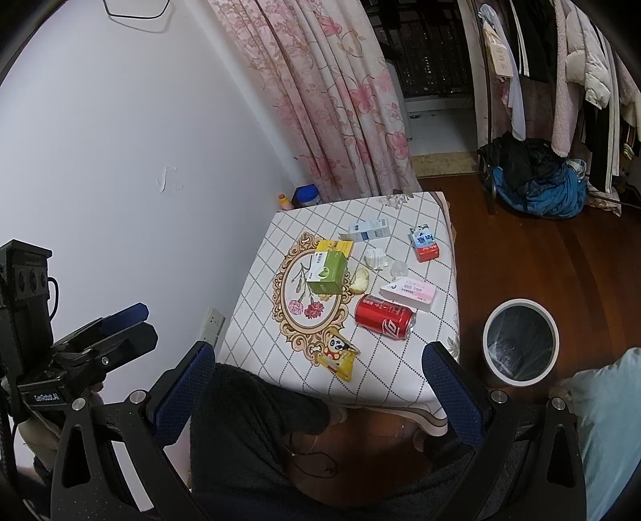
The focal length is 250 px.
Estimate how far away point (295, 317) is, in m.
0.583
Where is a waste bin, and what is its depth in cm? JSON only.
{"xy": [519, 333], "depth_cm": 57.2}
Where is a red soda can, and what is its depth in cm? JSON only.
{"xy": [390, 319], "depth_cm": 42.4}
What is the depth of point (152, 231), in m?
0.687
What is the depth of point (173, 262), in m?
0.771
